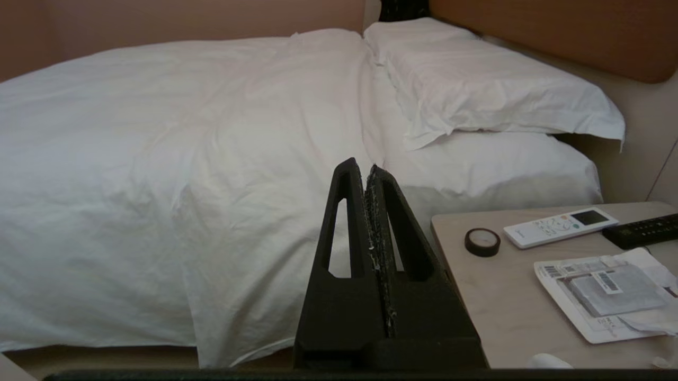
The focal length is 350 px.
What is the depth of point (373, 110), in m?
0.852
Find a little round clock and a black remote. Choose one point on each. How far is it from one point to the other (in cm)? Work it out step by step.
Little round clock: pixel (482, 242), depth ≈ 56.9 cm
Black remote: pixel (644, 231), depth ≈ 56.9 cm
Offset in the image plane ≈ 27.1 cm
Depth offset = 56.9 − 56.9 = 0.0 cm
Distance = √(offset in the image plane² + depth offset²) = √(27.1² + 0.0²) = 27.1 cm
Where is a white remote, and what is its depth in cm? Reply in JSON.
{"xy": [560, 226], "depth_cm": 59.5}
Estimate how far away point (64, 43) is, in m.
2.668
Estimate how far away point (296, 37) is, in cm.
190.7
